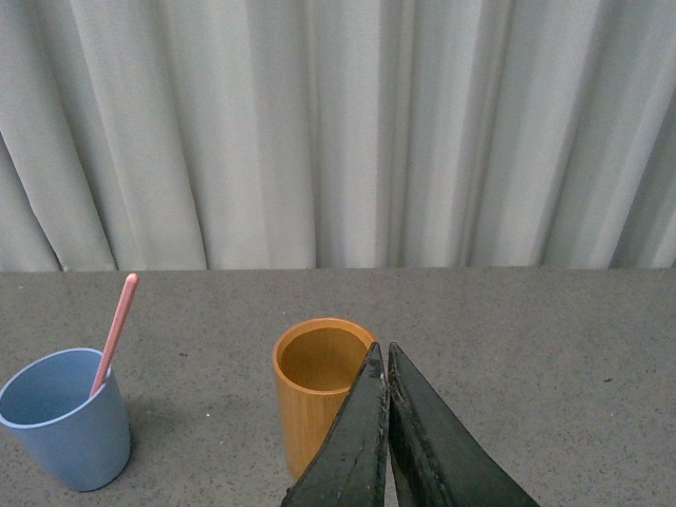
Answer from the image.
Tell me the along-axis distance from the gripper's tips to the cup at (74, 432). 12.5 centimetres
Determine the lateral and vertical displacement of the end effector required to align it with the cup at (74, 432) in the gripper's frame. left 20.3 centimetres, down 19.5 centimetres
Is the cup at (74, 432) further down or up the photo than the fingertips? down
